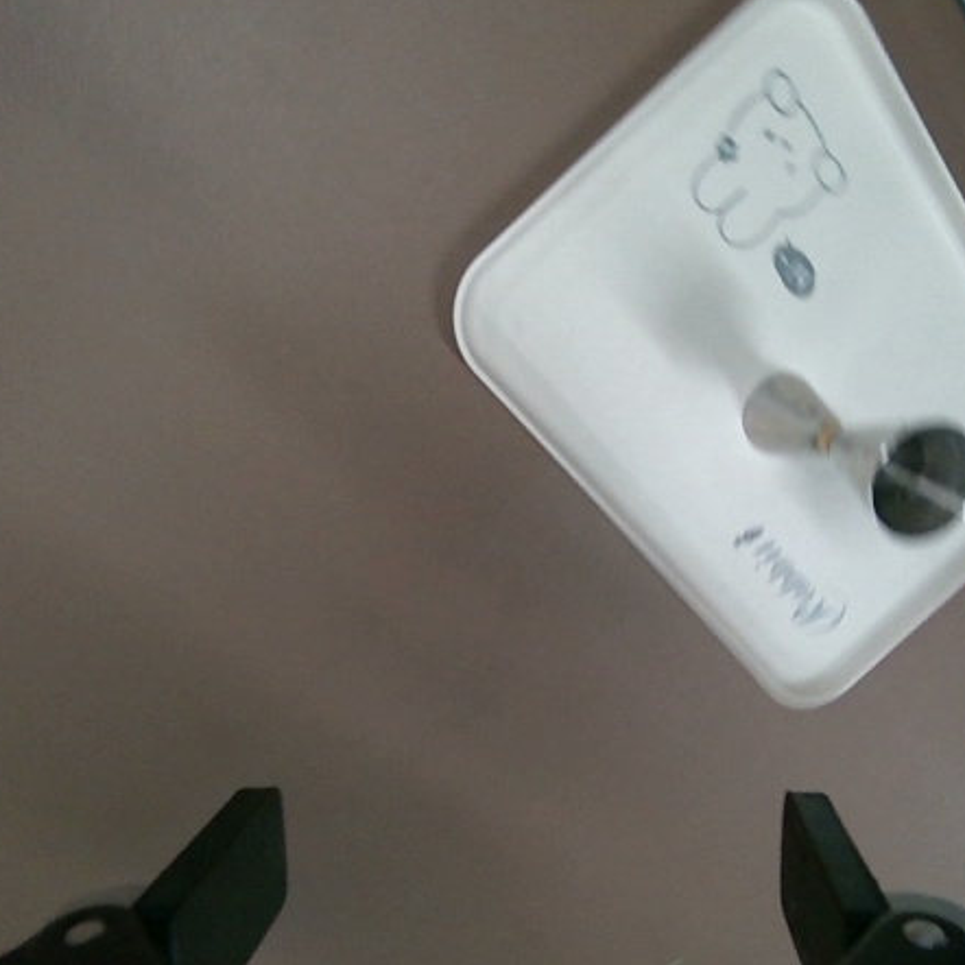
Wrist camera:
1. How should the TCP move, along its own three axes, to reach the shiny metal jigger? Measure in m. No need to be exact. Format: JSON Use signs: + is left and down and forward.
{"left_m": -0.13, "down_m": -0.07, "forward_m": 0.16}
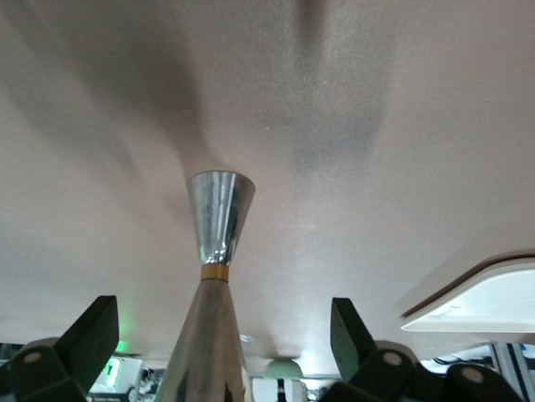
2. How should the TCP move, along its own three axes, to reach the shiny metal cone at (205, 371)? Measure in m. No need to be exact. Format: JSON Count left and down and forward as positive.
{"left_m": 0.01, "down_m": 0.01, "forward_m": -0.03}
